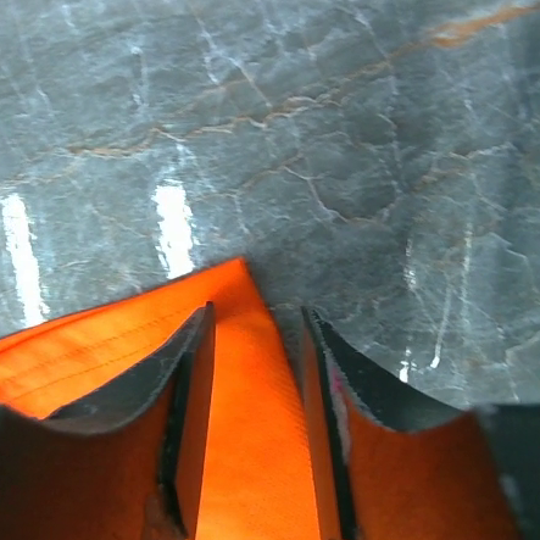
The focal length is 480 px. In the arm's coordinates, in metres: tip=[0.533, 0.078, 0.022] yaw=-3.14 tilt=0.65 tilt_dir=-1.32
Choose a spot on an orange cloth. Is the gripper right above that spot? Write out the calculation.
Orange cloth: pixel (46, 366)
Where the gripper would land: (258, 313)
Offset right in the image ~ -0.079 m
Offset up in the image ~ -0.026 m
Image right, in the arm's axes = (cos(yaw), sin(yaw)) = (cos(-3.14), sin(-3.14)) = (-1.000, -0.002)
Image up, in the arm's axes = (-sin(yaw), cos(yaw)) = (0.002, -1.000)
Move = offset right * image right + offset up * image up = -0.079 * (-1.000, -0.002) + (-0.026) * (0.002, -1.000) = (0.079, 0.026) m
Goal = tip + move = (0.533, 0.078) + (0.079, 0.026) = (0.612, 0.104) m
Length of the move = sqrt(0.079**2 + 0.026**2) = 0.083 m
Lined up (within 0.02 m)? 0.083 >= 0.02, so no
